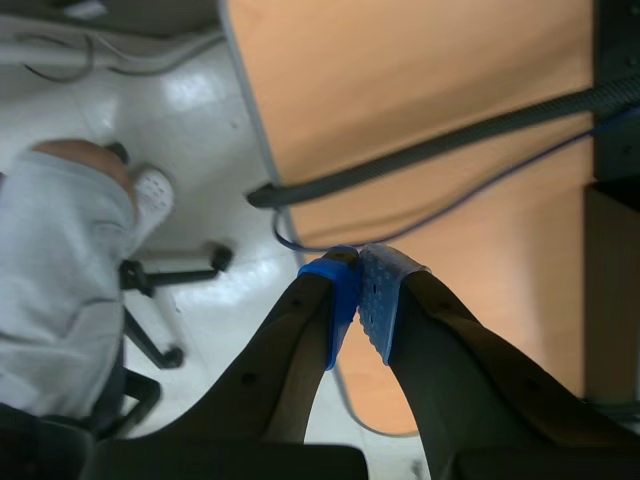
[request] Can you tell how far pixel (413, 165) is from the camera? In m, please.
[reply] 0.281 metres.
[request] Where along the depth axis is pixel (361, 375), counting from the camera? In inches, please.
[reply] 15.5 inches.
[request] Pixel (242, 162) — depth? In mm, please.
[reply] 1030 millimetres.
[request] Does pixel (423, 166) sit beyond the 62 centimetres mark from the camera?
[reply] No.
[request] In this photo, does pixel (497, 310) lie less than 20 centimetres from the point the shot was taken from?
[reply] No.
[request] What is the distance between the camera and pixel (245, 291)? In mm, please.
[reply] 1197 millimetres.
